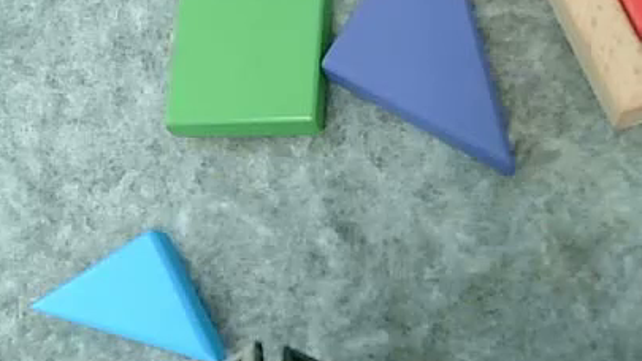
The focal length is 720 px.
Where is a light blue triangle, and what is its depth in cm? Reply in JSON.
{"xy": [133, 296], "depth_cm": 15.4}
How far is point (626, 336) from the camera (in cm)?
14.0
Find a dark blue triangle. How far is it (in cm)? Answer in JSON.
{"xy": [425, 37], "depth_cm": 15.5}
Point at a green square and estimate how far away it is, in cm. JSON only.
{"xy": [251, 56], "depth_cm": 16.1}
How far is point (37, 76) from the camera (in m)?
0.176
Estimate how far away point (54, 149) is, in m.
0.171
